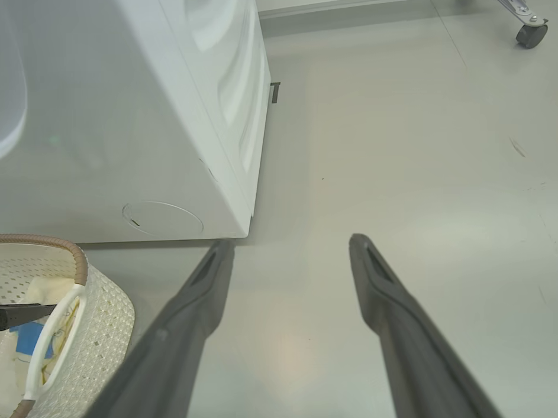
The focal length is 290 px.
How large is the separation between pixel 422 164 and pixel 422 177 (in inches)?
1.11

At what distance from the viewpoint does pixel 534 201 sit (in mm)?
416

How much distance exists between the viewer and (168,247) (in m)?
0.482

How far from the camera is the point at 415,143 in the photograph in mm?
514

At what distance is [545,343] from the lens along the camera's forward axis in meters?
0.319

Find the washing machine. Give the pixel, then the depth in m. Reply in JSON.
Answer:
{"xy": [150, 113], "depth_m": 0.243}

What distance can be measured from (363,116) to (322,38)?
1.079 ft

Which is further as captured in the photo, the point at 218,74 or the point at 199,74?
the point at 218,74

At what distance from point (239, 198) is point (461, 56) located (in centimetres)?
60.7

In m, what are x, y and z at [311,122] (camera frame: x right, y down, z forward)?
(0.065, -0.174, 0.592)

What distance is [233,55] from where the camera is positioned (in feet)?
1.289

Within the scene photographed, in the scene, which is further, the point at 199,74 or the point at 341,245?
the point at 341,245

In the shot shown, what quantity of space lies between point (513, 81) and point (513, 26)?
0.221 metres

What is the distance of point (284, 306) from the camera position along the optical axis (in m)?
0.399

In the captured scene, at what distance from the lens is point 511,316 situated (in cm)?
34.2

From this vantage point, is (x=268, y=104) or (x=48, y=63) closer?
(x=48, y=63)

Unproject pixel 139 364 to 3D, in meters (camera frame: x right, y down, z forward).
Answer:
(-0.029, 0.032, 0.062)

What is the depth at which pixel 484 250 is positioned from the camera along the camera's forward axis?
1.282 feet
